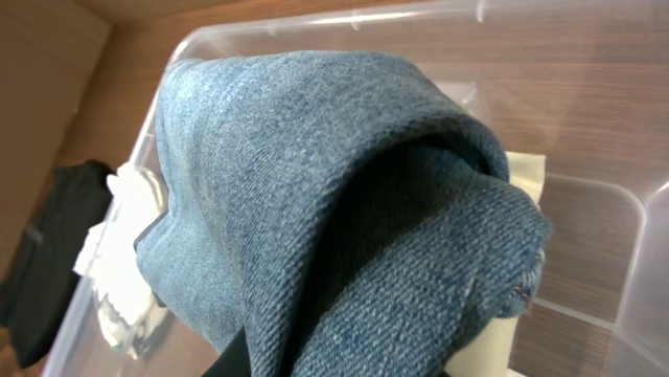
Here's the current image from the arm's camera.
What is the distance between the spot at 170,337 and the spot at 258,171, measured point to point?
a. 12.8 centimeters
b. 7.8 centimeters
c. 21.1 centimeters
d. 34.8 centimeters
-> d
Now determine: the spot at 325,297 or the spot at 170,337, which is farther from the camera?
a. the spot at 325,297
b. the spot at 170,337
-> b
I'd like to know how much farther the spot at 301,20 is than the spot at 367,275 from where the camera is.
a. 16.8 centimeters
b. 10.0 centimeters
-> b
